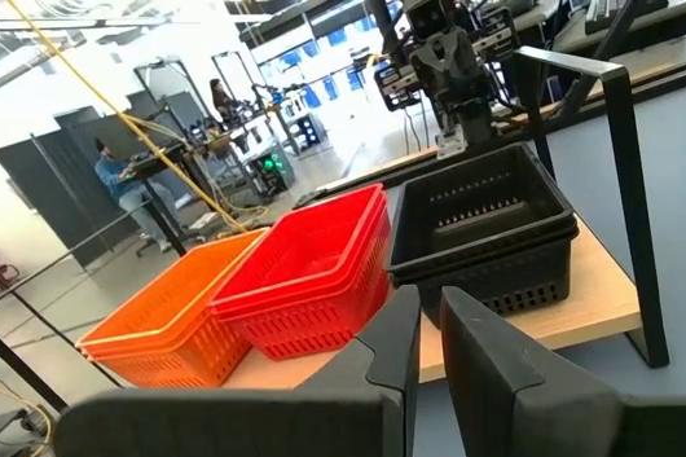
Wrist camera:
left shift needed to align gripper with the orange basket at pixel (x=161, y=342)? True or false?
True.
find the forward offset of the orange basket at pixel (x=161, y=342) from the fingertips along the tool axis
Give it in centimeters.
15
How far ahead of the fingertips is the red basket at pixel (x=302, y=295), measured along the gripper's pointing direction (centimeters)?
15
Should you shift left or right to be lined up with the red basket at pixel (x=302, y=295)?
left
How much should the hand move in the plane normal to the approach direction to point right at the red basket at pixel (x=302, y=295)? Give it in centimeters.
7 left; 8 down
